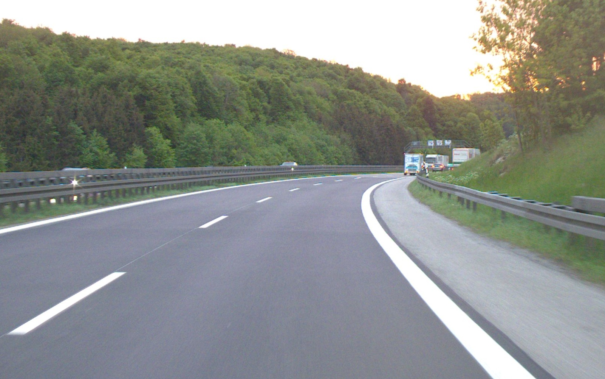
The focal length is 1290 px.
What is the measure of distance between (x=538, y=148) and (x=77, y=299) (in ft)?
161

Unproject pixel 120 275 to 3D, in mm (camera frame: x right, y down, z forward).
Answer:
(-2385, 1117, 16977)

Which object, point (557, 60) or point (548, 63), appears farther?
point (557, 60)

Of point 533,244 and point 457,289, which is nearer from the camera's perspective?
point 457,289

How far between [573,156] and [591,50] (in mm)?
10381

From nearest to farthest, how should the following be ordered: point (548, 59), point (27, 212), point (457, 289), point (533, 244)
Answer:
1. point (457, 289)
2. point (533, 244)
3. point (27, 212)
4. point (548, 59)

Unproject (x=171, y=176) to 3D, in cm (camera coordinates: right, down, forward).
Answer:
(-587, -57, 5793)

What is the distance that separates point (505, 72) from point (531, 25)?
2.75m

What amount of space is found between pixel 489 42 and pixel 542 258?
35.4m

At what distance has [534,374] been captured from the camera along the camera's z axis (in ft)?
31.4

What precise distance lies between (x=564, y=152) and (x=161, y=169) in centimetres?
1699

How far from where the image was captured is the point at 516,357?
10.4 meters

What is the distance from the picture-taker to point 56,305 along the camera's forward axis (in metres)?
13.6

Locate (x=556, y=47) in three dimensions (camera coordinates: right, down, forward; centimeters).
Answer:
(1150, -639, 5864)

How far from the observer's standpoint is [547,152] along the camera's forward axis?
58.5 meters

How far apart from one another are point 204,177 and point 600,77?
19862mm

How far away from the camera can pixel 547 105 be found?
56.6 meters

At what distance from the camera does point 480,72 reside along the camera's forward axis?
5685cm

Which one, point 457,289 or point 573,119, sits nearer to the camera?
point 457,289

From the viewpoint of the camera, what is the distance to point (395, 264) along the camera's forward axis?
19.7 m

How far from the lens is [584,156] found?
49352 mm

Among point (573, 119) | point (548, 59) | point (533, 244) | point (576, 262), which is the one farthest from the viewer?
point (573, 119)

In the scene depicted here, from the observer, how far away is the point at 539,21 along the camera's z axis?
5502 cm
